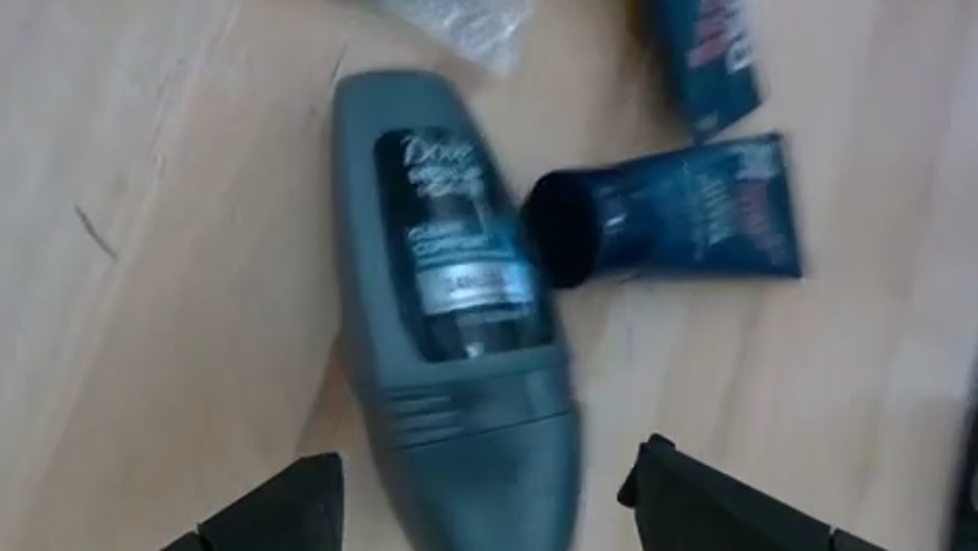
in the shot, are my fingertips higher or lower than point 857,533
Higher.
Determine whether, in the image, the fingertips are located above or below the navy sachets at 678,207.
Below.
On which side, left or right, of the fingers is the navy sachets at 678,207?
Right.
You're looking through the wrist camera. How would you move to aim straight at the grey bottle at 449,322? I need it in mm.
5 millimetres left; 19 millimetres up.
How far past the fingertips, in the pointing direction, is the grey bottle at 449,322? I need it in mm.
19 millimetres.
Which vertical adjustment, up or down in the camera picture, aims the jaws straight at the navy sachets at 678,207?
Up.
